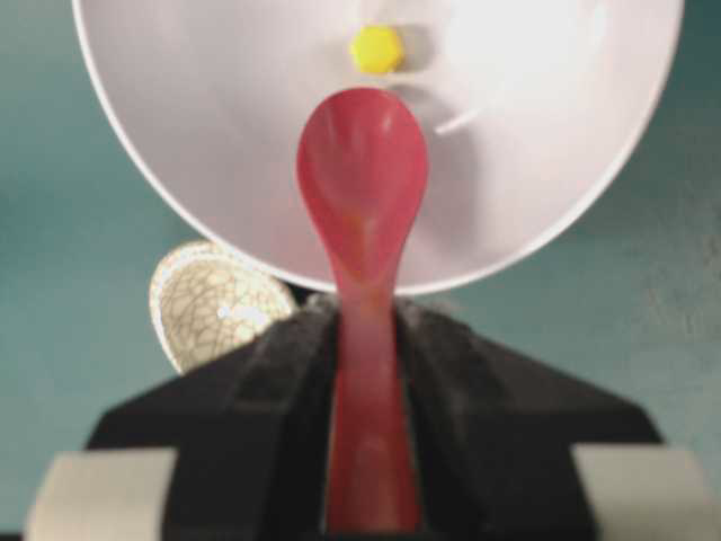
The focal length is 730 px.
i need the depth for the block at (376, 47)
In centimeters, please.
roughly 20.9 cm
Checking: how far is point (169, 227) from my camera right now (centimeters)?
roughly 29.8 cm
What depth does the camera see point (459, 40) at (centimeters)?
roughly 21.4 cm
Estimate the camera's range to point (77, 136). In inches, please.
roughly 11.5 in
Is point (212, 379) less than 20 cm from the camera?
yes
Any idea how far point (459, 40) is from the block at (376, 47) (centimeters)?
roughly 2.5 cm
